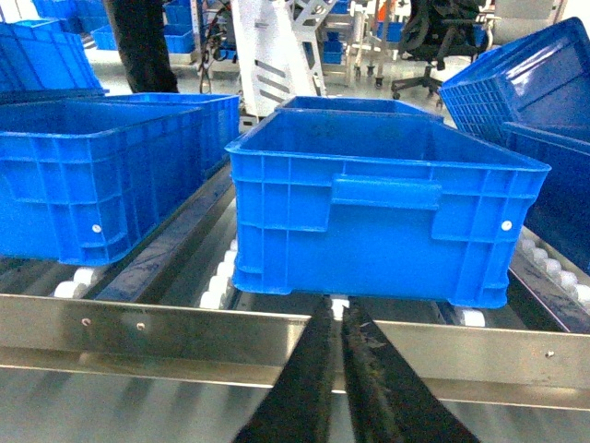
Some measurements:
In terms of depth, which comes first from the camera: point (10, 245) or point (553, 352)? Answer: Point (553, 352) is in front.
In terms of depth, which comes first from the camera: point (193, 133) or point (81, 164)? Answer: Point (81, 164) is in front.
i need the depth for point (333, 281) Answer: It's about 419 mm away.
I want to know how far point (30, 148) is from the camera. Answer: About 401 mm from the camera.
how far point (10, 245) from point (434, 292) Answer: Roughly 516 mm in a straight line.
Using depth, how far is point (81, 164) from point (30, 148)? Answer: Roughly 55 mm in a straight line.
